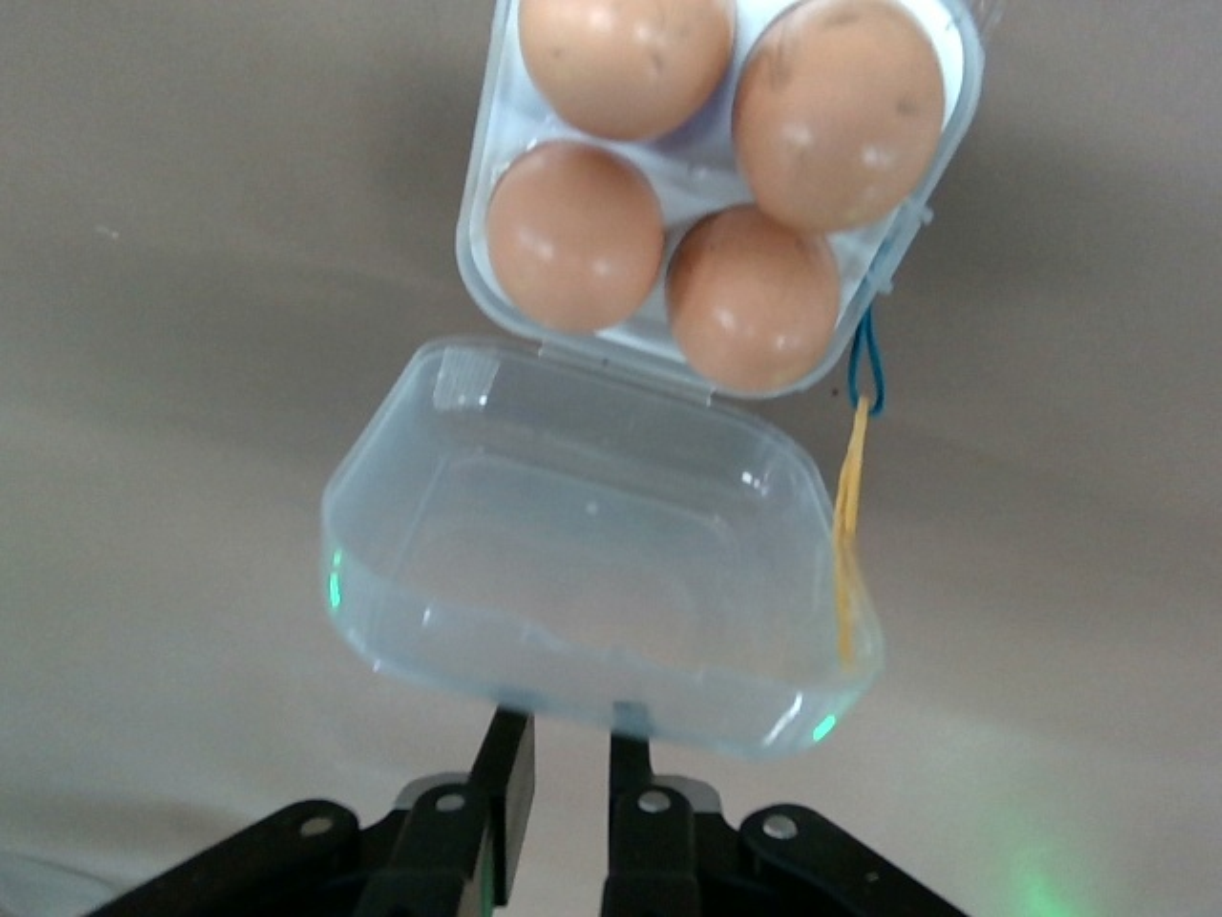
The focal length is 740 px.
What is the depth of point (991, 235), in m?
0.208
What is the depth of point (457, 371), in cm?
18.9
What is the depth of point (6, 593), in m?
0.326
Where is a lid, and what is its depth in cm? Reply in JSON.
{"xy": [558, 535], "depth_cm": 18.3}
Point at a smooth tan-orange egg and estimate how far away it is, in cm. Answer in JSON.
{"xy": [753, 285], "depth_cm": 17.1}
